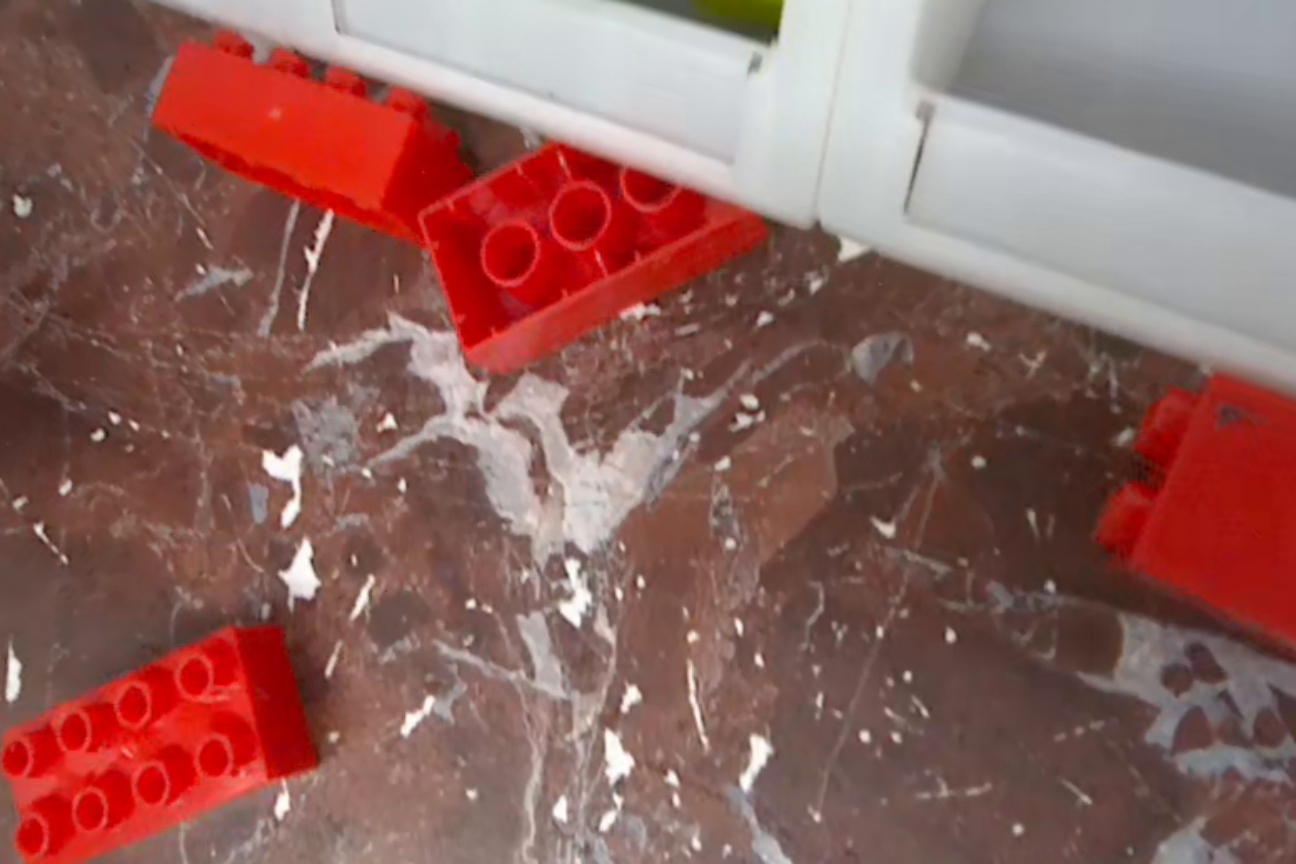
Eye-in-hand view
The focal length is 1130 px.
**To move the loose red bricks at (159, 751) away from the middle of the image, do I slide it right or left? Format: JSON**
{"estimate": "left"}

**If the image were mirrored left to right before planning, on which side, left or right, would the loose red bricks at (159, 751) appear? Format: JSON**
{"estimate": "right"}

